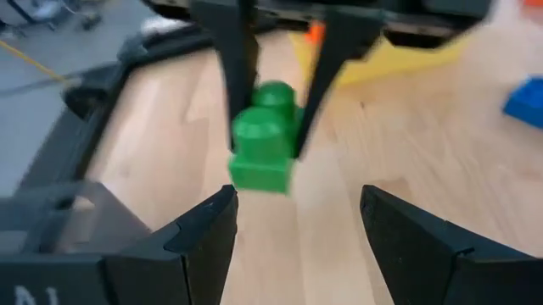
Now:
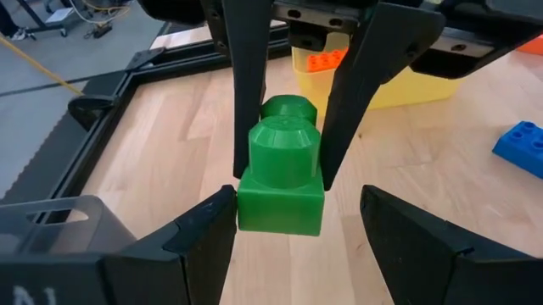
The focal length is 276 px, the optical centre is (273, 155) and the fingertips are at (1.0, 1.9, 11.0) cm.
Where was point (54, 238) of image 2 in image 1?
[62, 226]
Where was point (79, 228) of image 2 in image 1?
[85, 216]
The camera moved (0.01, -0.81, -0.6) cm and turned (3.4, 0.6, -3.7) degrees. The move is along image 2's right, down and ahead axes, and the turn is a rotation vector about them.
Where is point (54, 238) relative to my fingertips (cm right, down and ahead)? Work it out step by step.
Match in image 1: (62, 226)
Lens distortion: small
With the camera's turn undone = (62, 226) rotated by (-3.4, -0.6, 3.7) degrees = (49, 230)
Shift in y = 230 - 238 = -8 px, too small to triangulate
Depth by eye ~ 25.1 cm
Right of the camera ~ -20.2 cm
Down from the camera ~ 7.7 cm
Offset = (right, down, depth) - fingertips = (-20.2, 7.7, 25.1) - (1.0, 1.9, 11.0) = (-21.2, 5.8, 14.1) cm
Between the fingers? no
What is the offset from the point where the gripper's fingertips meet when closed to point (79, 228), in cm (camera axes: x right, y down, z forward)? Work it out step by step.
Match in image 1: (85, 216)
Lens distortion: small
With the camera's turn undone = (85, 216) rotated by (-3.4, -0.6, 3.7) degrees = (74, 221)
Shift in y = 221 - 228 = -7 px, too small to triangulate
Depth by eye ~ 23.8 cm
Right of the camera ~ -17.0 cm
Down from the camera ~ 6.4 cm
Offset = (right, down, depth) - fingertips = (-17.0, 6.4, 23.8) - (1.0, 1.9, 11.0) = (-18.0, 4.5, 12.8) cm
Between the fingers? no
